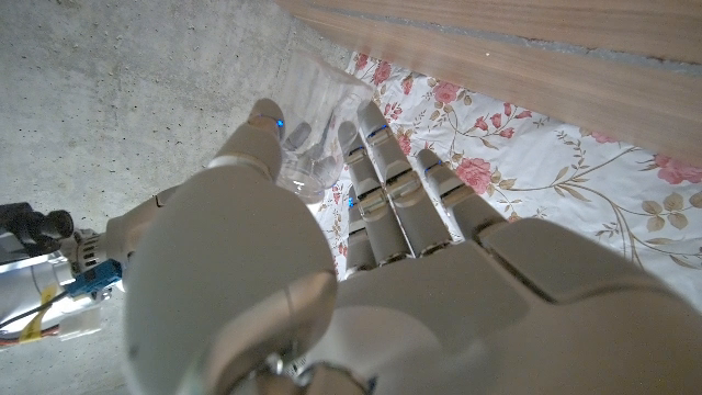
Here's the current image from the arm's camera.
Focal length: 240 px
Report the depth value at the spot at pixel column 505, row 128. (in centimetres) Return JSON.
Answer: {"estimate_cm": 46.7}
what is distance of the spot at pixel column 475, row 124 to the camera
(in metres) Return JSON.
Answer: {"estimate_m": 0.506}
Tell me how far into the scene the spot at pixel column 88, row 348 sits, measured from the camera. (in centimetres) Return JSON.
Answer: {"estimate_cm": 83.2}
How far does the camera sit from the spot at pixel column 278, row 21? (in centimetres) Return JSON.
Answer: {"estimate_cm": 67.1}
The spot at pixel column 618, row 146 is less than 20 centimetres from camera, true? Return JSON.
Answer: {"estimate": false}
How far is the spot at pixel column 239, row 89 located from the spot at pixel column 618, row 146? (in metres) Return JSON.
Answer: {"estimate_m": 0.816}
